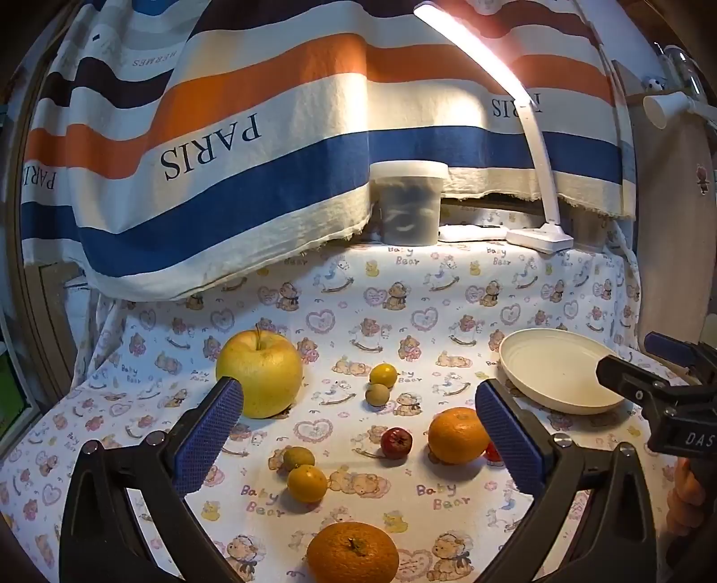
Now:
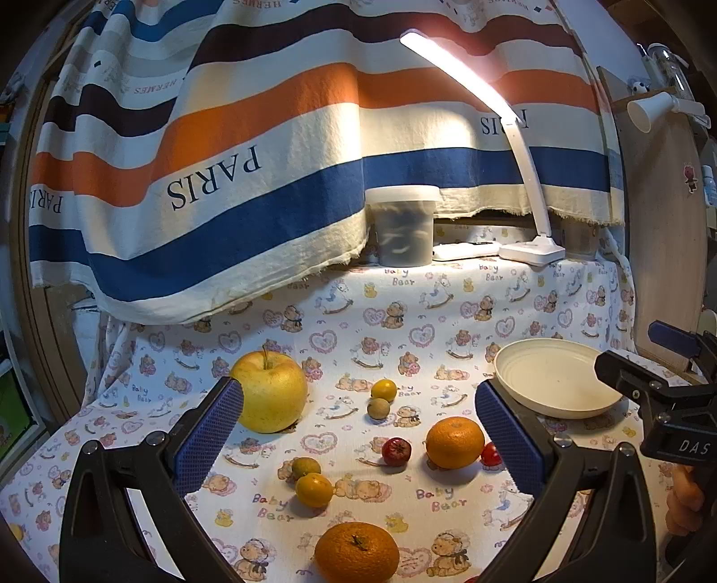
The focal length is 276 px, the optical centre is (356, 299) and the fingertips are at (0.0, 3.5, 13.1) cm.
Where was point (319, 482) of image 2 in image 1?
[312, 475]
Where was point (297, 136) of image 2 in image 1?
[300, 105]
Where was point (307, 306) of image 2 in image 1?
[304, 284]
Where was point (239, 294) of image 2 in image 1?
[233, 269]
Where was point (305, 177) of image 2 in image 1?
[308, 146]
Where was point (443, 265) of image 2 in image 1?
[449, 246]
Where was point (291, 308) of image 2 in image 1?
[288, 285]
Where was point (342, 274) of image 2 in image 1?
[343, 250]
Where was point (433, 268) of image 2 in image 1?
[439, 249]
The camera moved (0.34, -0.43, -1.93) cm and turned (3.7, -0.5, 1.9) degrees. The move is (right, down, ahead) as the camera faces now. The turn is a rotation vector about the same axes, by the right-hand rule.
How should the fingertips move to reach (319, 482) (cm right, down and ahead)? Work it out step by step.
Same point in image 1: (312, 475)
Lens distortion: too large to triangulate
Estimated depth ≈ 16.8 cm
Right of the camera ≈ -2.8 cm
Down from the camera ≈ 13.3 cm
From the fingertips = (right, down, depth) - fingertips = (-2.8, 13.3, 16.8) - (0.0, 3.5, 13.1) = (-2.8, 9.8, 3.7) cm
Would the fingertips close on that exact spot? no
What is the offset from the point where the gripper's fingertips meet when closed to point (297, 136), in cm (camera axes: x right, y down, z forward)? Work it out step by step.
Same point in image 1: (300, 105)
Lens distortion: too large to triangulate
Estimated depth ≈ 27.0 cm
Right of the camera ≈ -6.8 cm
Down from the camera ≈ -18.6 cm
From the fingertips = (right, down, depth) - fingertips = (-6.8, -18.6, 27.0) - (0.0, 3.5, 13.1) = (-6.8, -22.1, 13.9) cm
Would the fingertips close on that exact spot? no
